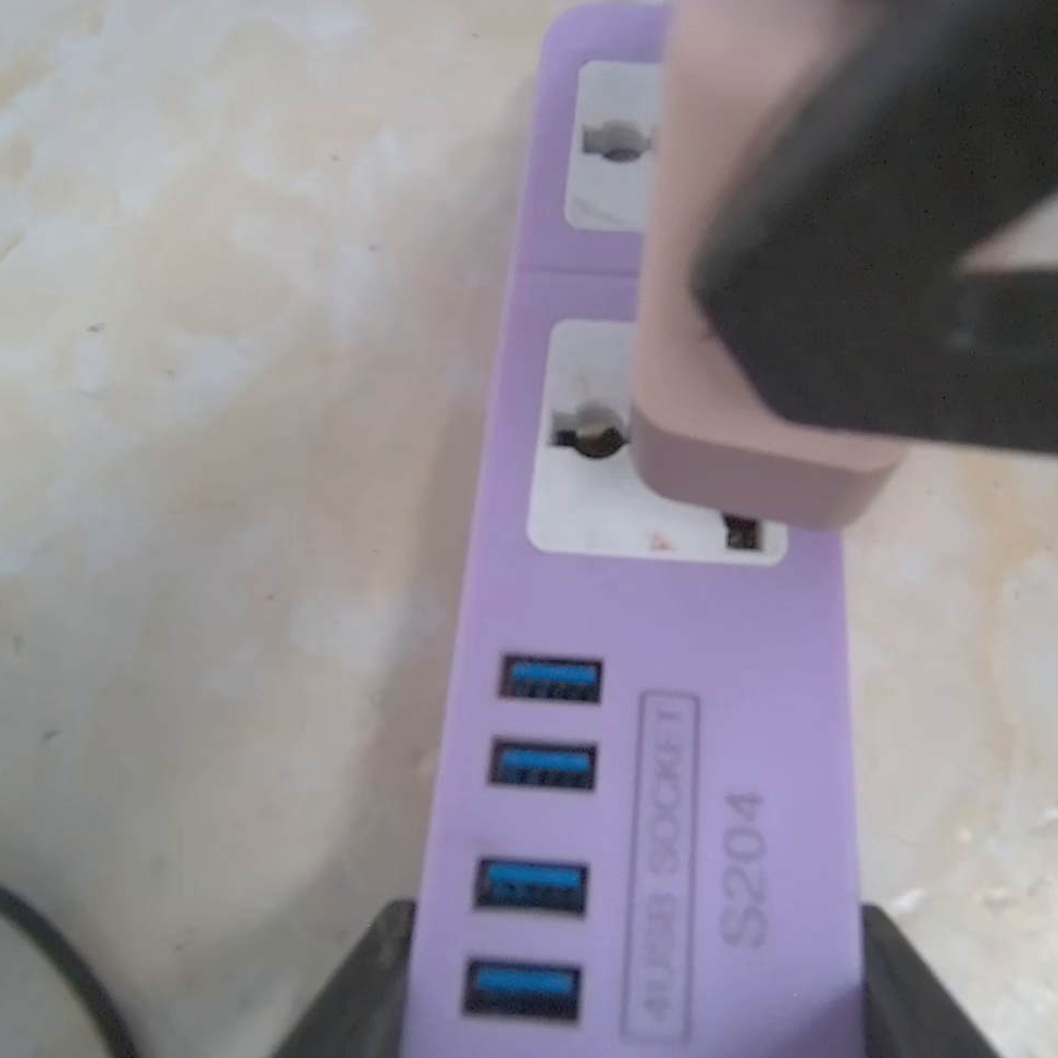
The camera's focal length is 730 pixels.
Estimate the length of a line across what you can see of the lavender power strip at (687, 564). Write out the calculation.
Actual span ≈ 4.4 cm
Edge pixels: (467, 564), (842, 564)
Span in pixels = 842 − 467 = 375 px
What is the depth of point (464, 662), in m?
0.083
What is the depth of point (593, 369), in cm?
9.7
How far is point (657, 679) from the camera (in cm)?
8.1
